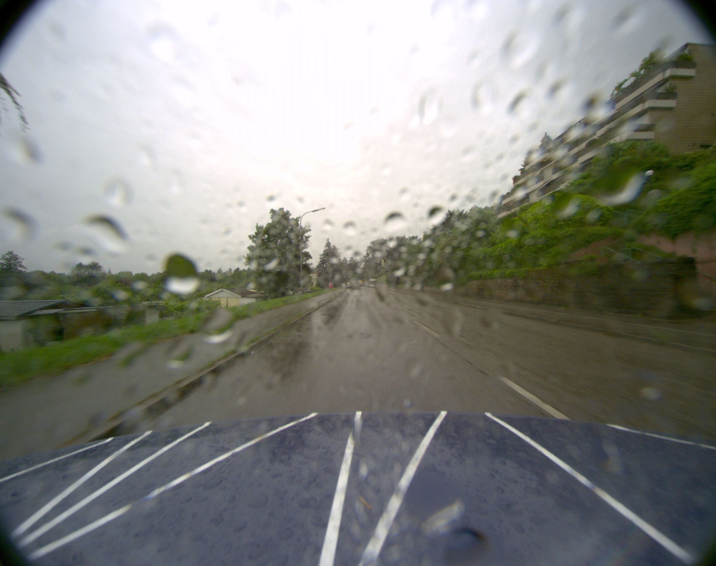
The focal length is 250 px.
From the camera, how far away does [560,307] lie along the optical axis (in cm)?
1181

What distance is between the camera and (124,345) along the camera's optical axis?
18.3ft

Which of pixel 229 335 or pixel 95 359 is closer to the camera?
pixel 95 359

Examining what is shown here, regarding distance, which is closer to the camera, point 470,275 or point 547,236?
point 547,236

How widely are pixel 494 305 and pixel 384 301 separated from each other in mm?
8807

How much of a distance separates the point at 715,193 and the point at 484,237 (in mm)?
15237

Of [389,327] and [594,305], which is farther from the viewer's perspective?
[594,305]

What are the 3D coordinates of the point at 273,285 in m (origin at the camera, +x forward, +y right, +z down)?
(34.85, -11.96, -0.12)

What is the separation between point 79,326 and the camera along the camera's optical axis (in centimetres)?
1114

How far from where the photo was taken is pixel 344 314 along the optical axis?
13365 mm

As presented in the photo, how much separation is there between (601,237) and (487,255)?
7608mm

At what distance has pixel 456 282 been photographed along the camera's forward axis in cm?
2445

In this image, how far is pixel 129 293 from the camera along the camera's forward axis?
20.0 metres

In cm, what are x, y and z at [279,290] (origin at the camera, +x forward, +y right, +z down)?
(3377, -1080, 64)

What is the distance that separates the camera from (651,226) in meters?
10.2

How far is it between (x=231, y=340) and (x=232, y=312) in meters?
4.21

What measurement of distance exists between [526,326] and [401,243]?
59720mm

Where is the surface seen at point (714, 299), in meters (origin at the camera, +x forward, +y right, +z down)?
(8.27, 11.69, 0.44)

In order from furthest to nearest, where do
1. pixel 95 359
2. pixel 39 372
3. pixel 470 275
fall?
pixel 470 275
pixel 95 359
pixel 39 372

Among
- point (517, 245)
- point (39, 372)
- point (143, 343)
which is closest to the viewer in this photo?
point (39, 372)

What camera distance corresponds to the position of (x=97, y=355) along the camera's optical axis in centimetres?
509

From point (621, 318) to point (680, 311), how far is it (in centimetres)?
138

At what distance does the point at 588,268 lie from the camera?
34.8ft
